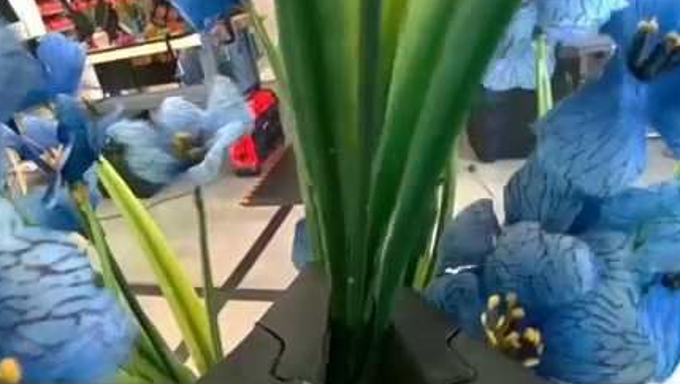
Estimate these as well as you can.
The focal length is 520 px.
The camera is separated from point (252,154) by 114.5 inches.
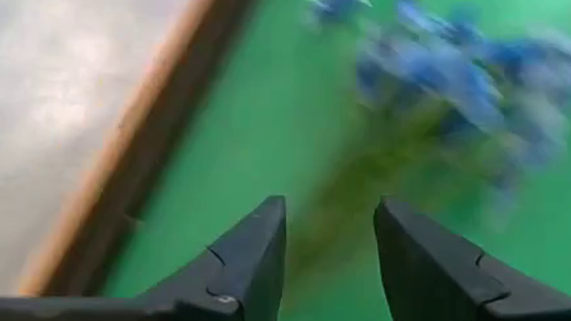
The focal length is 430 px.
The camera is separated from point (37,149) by 44.3 inches.
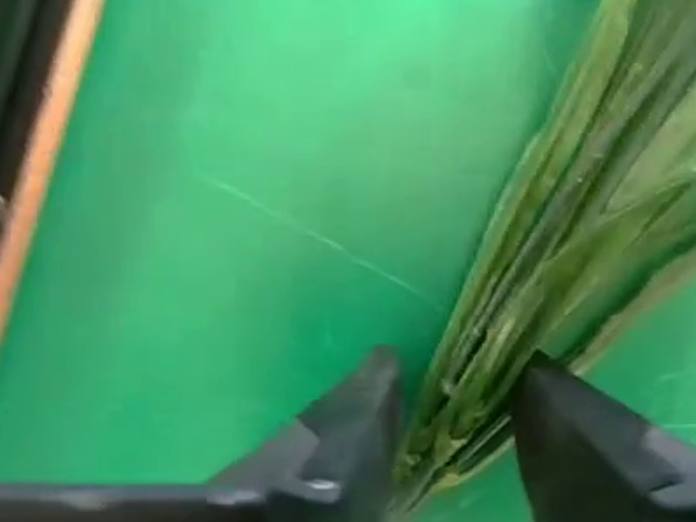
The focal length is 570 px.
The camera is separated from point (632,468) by 2.4 inches.
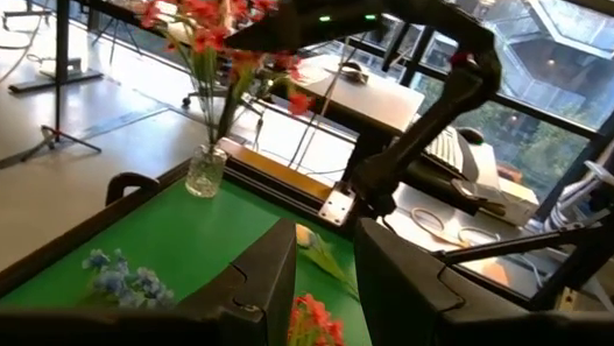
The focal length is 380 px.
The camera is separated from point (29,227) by 60.3 inches.
